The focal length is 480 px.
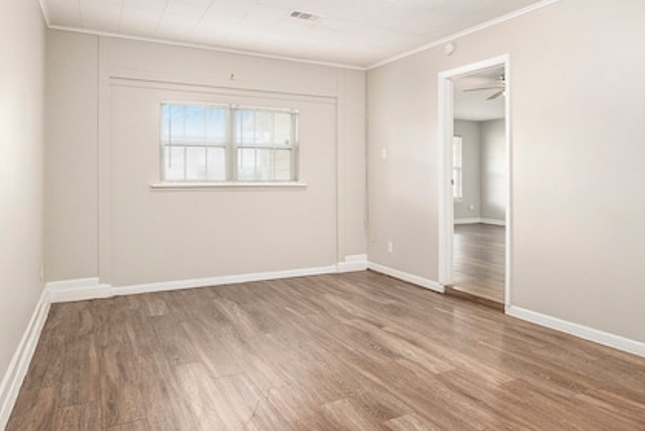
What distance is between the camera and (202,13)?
4.22 m

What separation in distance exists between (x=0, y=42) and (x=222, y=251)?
10.7 ft

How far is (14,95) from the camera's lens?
302 centimetres

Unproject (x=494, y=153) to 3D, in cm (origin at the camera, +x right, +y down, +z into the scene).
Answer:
(414, -148, 1113)

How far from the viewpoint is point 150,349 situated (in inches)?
138

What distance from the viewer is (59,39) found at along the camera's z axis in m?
4.83

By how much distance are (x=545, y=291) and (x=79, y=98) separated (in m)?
4.57

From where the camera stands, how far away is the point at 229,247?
18.3 ft

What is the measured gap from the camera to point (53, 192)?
15.9ft

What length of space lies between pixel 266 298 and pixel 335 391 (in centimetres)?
222

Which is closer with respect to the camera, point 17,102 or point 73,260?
point 17,102

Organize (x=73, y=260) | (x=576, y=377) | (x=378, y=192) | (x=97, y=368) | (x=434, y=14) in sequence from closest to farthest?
(x=576, y=377)
(x=97, y=368)
(x=434, y=14)
(x=73, y=260)
(x=378, y=192)

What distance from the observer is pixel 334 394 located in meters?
2.65

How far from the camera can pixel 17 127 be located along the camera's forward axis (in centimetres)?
315

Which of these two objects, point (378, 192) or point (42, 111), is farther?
point (378, 192)

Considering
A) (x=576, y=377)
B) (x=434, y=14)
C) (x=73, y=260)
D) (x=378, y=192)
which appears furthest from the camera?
(x=378, y=192)

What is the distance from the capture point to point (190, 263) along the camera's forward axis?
541cm

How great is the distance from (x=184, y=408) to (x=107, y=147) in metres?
3.24

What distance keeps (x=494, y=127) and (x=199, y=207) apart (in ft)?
26.7

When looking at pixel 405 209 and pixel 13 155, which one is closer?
pixel 13 155

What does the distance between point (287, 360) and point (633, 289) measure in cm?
232

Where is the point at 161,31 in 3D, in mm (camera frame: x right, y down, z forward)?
(-1523, -1773, 4841)

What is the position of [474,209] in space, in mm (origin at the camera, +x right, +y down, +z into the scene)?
(3823, -153, 11720)
